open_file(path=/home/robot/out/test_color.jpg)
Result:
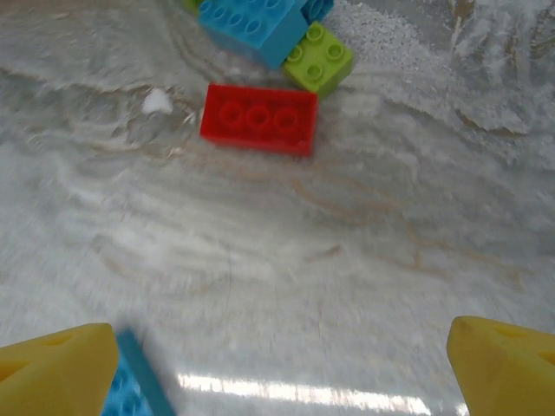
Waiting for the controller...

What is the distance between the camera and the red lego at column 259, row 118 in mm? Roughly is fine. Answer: 194 millimeters
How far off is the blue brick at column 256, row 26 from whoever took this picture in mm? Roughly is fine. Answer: 180 millimeters
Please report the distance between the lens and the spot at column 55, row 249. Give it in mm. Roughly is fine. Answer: 229 millimeters
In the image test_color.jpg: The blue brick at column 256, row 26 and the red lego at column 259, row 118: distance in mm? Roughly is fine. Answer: 48 millimeters
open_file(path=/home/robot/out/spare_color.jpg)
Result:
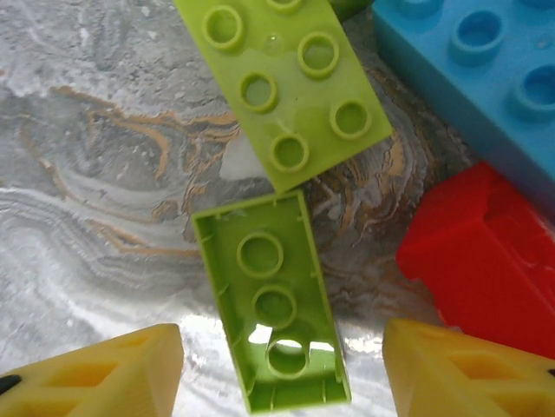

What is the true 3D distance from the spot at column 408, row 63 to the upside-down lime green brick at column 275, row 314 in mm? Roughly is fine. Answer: 75 millimeters
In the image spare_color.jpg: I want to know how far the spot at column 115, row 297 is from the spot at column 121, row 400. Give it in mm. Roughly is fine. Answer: 63 millimeters
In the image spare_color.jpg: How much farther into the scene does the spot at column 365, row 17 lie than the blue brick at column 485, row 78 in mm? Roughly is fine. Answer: 26 millimeters
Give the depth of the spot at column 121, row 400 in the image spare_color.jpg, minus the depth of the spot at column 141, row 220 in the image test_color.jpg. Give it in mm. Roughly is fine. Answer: -160 millimeters
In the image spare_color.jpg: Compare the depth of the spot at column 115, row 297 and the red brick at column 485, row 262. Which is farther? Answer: the spot at column 115, row 297
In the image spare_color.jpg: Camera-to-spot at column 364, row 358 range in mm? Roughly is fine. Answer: 109 millimeters
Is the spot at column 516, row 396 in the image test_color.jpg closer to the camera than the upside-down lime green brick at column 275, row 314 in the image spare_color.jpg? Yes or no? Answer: yes
